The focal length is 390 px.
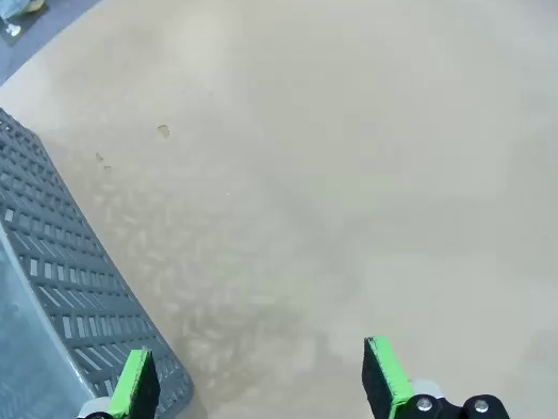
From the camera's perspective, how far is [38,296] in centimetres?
14.1

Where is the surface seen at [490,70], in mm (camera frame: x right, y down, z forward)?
(181, -118, 279)

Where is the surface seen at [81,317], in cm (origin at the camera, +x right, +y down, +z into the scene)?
(-9.9, 5.4, 17.1)

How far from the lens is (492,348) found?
232mm

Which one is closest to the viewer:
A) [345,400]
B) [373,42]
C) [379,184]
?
[345,400]

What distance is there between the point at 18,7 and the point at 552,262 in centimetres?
211.6

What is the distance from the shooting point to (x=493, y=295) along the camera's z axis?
0.789ft

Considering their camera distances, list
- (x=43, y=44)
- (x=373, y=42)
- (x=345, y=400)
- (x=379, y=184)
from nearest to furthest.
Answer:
(x=345, y=400), (x=379, y=184), (x=373, y=42), (x=43, y=44)

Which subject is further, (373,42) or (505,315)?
(373,42)

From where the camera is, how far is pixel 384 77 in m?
0.28

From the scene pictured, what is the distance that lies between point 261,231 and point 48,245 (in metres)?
0.14

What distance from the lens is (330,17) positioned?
301mm

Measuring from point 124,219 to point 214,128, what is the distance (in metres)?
0.10

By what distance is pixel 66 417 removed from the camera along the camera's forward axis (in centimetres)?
23.8

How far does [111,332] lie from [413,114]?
0.25 meters

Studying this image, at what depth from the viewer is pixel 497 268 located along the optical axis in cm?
24.4

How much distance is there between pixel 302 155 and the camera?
0.899 ft

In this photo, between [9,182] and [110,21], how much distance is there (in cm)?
21.8

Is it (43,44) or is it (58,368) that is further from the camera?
(43,44)

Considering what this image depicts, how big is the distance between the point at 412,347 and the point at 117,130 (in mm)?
279

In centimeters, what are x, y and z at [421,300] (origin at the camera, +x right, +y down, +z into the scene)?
(9.7, 6.0, 24.5)

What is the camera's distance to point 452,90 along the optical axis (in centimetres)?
27.7
